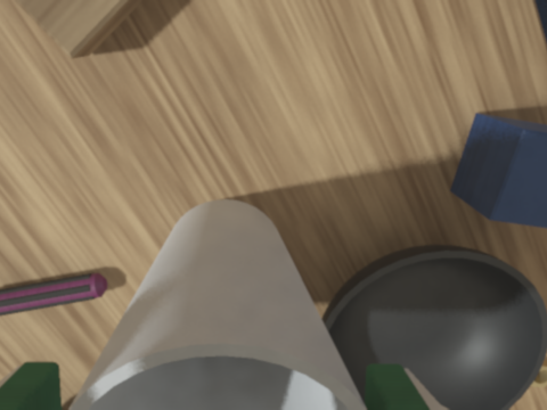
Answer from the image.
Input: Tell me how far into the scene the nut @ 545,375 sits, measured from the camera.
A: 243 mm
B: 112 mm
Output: A
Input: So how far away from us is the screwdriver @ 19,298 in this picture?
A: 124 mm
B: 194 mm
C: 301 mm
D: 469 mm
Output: B
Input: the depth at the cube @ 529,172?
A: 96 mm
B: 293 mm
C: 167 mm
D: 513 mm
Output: C
